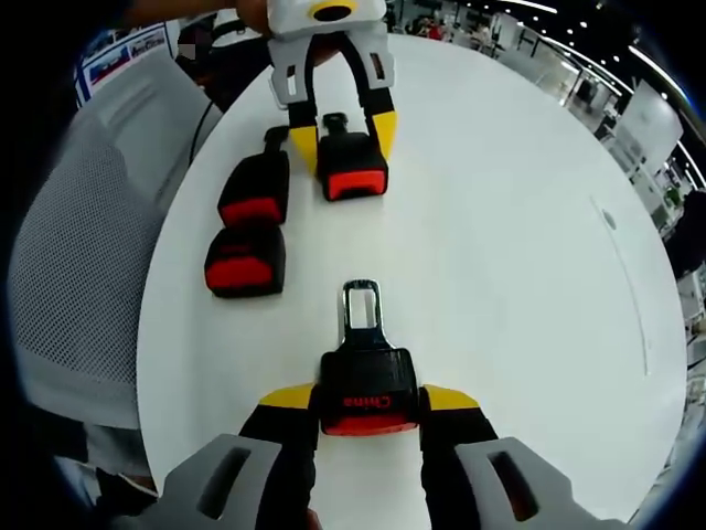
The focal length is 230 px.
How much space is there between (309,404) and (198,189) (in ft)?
0.802

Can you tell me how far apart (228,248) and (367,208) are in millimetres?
113

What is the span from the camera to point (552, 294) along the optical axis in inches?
6.38

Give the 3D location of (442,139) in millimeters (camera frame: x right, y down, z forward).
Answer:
(103, -166, 244)

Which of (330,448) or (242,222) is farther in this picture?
(242,222)

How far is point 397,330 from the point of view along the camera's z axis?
14.8cm

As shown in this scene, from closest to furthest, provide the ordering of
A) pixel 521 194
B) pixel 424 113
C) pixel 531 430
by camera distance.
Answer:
pixel 531 430
pixel 521 194
pixel 424 113

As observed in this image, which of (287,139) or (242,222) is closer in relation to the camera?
(242,222)

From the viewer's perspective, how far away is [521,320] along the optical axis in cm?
15.2

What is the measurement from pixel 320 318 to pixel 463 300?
102 mm

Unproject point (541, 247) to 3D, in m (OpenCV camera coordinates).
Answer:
(0.181, -0.026, 0.182)

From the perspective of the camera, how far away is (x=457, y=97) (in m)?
0.322

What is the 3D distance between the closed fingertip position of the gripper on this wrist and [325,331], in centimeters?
4.2

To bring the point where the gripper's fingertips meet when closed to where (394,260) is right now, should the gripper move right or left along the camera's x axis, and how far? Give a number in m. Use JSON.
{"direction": "right", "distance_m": 0.021}

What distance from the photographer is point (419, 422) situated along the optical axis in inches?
3.78

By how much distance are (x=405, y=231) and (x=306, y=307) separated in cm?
9.5

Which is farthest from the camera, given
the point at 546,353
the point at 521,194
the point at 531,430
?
the point at 521,194

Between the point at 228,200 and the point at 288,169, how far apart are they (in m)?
0.061

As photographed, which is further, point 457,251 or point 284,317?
point 457,251

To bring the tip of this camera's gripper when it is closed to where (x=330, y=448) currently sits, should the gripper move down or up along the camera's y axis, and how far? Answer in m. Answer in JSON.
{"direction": "down", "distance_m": 0.046}

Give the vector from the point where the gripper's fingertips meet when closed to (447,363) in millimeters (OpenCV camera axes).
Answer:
(54, -2, 14)

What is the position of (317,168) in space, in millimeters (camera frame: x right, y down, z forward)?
(-38, -93, 189)

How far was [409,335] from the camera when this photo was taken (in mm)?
147

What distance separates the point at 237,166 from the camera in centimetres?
17.5

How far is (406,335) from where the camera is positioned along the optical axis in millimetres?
147

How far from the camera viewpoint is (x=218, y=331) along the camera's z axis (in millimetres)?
143

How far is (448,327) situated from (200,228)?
226 mm
